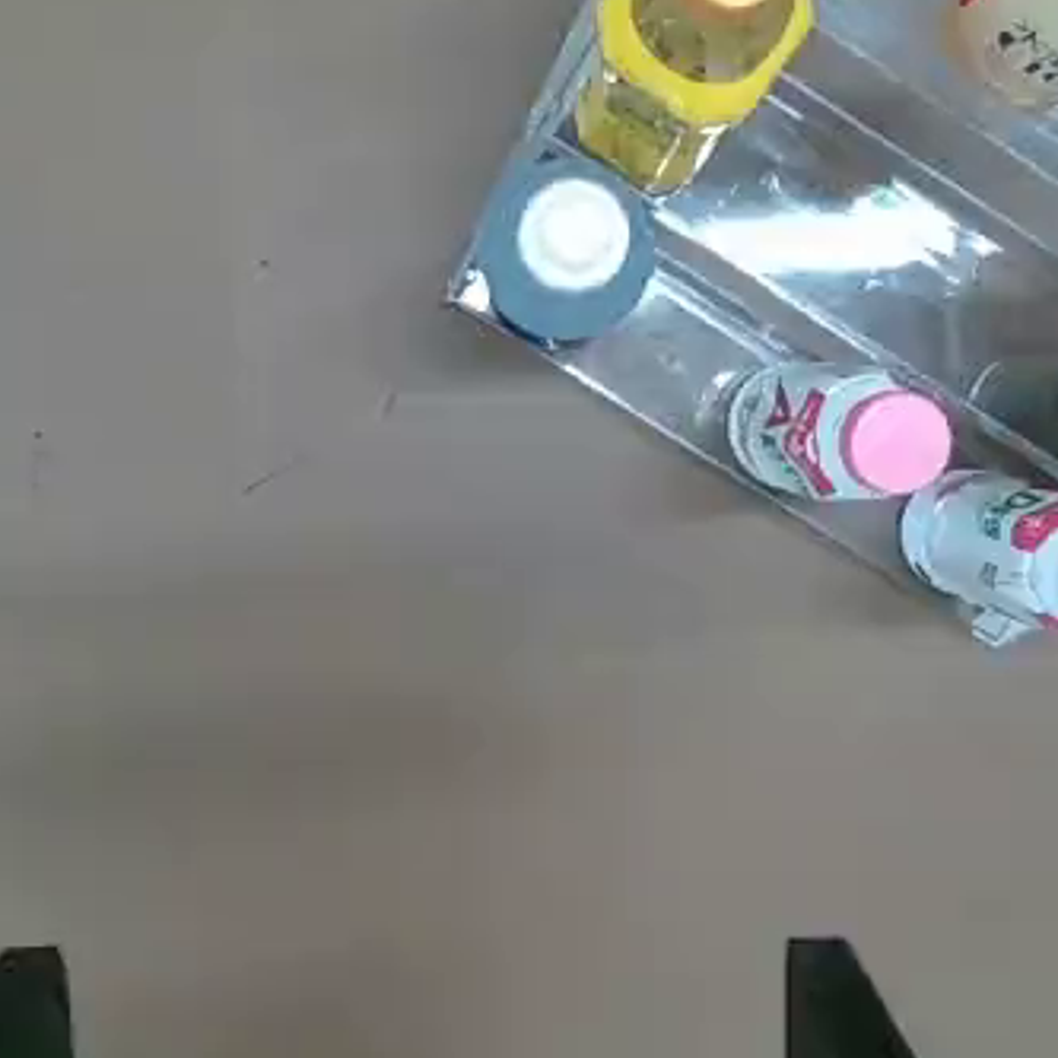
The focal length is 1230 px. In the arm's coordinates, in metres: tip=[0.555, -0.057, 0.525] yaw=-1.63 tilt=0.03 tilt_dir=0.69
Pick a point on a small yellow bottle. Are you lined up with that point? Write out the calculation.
Small yellow bottle: pixel (694, 36)
Where the gripper would land: (511, 528)
Gap right in the image: about 0.062 m
Gap up in the image: about 0.177 m
Image right, in the arm's axes = (cos(yaw), sin(yaw)) = (cos(-1.63), sin(-1.63)) = (-0.059, -0.998)
Image up, in the arm's axes = (-sin(yaw), cos(yaw)) = (0.998, -0.059)
Move = gap right * image right + gap up * image up = 0.062 * (-0.059, -0.998) + 0.177 * (0.998, -0.059) = (0.173, -0.072) m
New position = tip + move = (0.555, -0.057) + (0.173, -0.072) = (0.728, -0.129) m
Length of the move = sqrt(0.173^2 + (-0.072)^2) = 0.187 m
Lined up (within 0.02 m)? 0.187 >= 0.02, so no
